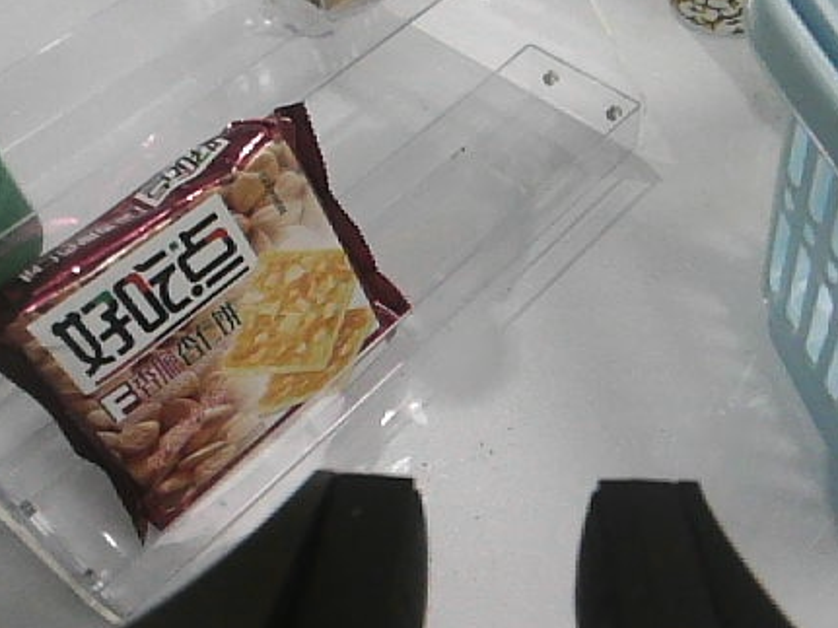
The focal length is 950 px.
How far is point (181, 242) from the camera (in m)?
0.347
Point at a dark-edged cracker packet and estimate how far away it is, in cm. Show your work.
Location: (224, 296)
Endpoints: (60, 426), (333, 195)
Size in pixels = √((333 - 60)² + (426 - 195)²) = 358 px
Real size ≈ 13.6 cm
Distance = focal length · real size / size in pixels = 950 · 13.6 / 358 = 36.1 cm
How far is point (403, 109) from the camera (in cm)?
55.3
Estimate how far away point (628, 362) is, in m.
0.449
